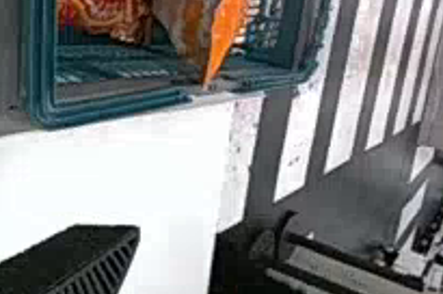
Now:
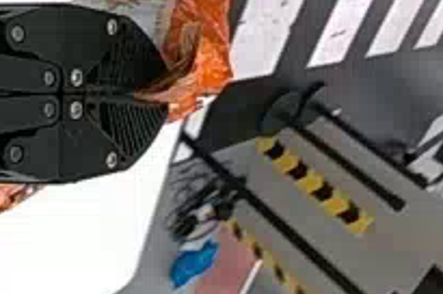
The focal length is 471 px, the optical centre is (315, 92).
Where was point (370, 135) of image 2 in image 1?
[347, 246]
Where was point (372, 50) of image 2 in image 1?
[329, 165]
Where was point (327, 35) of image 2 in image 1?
[284, 165]
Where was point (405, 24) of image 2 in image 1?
[351, 131]
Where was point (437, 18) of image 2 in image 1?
[377, 116]
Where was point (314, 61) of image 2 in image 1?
[279, 194]
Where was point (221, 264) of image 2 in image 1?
out of view
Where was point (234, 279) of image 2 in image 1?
out of view
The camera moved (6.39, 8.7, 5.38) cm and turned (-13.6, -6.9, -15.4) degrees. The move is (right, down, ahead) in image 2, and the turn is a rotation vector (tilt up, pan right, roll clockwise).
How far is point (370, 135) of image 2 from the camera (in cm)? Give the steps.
Same point in image 1: (347, 246)
Lens distortion: small
Without the rotation = (347, 246) rotated by (13.6, 6.9, 15.4) degrees = (375, 141)
Disparity in y = 141 - 135 = 6 px, too small to triangulate
Estimated depth ≈ 466.8 cm
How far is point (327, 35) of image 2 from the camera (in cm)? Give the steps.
Same point in image 1: (284, 165)
Lens distortion: small
Without the rotation = (284, 165) rotated by (13.6, 6.9, 15.4) degrees = (337, 51)
Disparity in y = 51 - 35 = 16 px
Pixels from centre = 51 - 92 = -41 px
Depth = (focal length · move down - pixels from centre · move ahead) / disparity = (471 · 8.7 - (-41) · 5.38) / 16 = (4097.7 - (-220.58)) / 16 = 4318.28 / 16 = 269.9 cm
